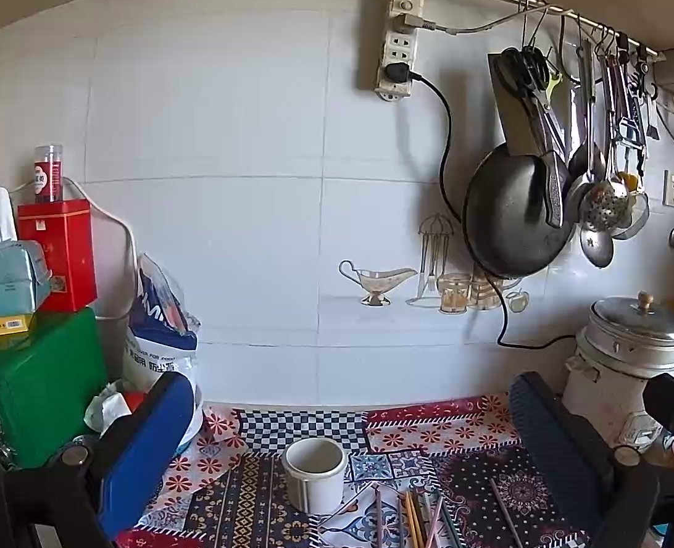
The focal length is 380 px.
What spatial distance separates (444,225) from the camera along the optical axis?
2.049 ft

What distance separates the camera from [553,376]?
0.721 m

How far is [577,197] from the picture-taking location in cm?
53.9

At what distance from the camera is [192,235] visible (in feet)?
1.984

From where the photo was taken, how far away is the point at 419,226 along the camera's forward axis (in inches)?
24.52

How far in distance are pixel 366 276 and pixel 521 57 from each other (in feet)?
1.457

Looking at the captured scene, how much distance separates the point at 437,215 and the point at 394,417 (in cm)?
38.8

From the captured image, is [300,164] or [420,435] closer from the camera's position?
[300,164]

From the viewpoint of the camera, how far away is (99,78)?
520mm

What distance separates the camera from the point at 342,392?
69.2 cm

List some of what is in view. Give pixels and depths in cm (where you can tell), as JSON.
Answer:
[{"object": "green box", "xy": [42, 376], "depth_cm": 41.5}, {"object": "single chopstick", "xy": [513, 531], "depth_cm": 41.7}, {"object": "white ceramic cup", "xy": [314, 473]}, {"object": "patterned cloth", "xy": [252, 537], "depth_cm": 42.4}]

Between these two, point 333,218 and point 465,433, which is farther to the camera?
point 465,433

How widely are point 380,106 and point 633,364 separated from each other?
0.607 m

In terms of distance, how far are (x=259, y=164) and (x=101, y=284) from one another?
0.372 m

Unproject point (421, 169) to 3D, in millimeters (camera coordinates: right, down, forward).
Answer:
(139, -172, 599)

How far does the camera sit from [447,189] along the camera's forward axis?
608mm

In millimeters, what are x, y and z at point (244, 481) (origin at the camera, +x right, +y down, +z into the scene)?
(-151, 333, 535)

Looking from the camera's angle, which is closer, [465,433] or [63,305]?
[63,305]
